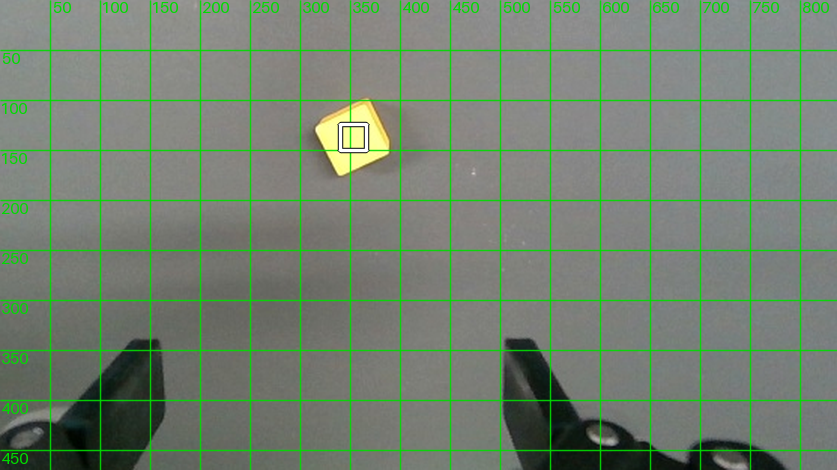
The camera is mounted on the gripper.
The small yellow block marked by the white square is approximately 57 mm in width.
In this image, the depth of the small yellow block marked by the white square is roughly 515 mm.
